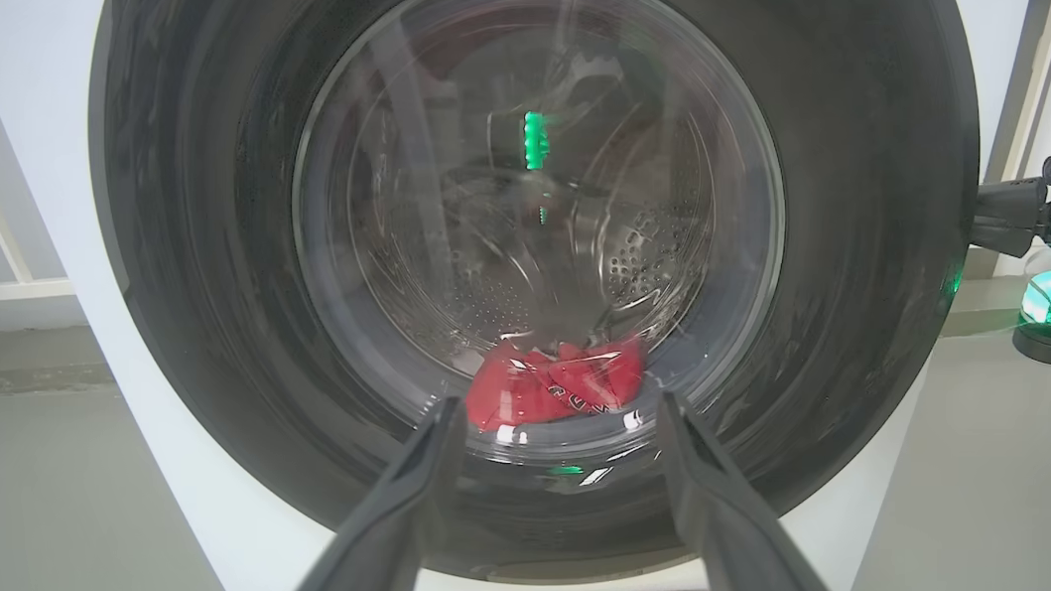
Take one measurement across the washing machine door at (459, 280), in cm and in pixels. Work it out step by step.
True size ≈ 46.8 cm
Edge pixels: (115, 280), (946, 280)
Apparent size = 946 - 115 = 831 px
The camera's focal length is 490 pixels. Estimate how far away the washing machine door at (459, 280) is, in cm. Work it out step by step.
Distance = focal length × true size / apparent size = 490 × 46.8 / 831 = 27.6 cm
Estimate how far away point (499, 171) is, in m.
0.33
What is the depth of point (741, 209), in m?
0.33
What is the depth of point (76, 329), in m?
1.25
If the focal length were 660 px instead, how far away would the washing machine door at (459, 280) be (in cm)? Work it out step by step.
Distance = focal length × true size / apparent size = 660 × 46.8 / 831 = 37.2 cm
